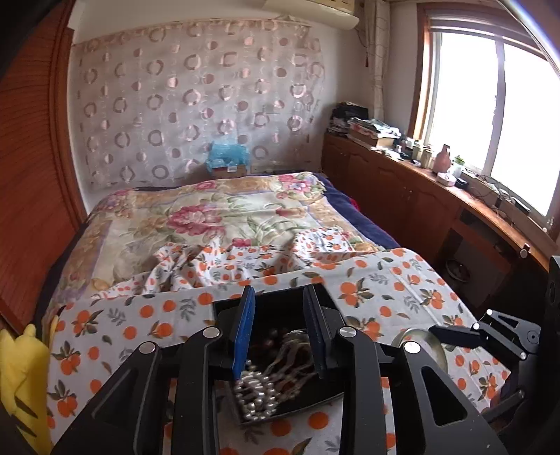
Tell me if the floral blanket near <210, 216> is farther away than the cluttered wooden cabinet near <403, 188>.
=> No.
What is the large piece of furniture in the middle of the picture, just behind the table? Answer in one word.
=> Bed
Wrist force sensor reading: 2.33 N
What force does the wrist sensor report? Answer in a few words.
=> 2.33 N
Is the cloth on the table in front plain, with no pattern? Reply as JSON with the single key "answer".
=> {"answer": "no"}
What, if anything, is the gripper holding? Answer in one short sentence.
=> The gripper does not appear to be holding anything.
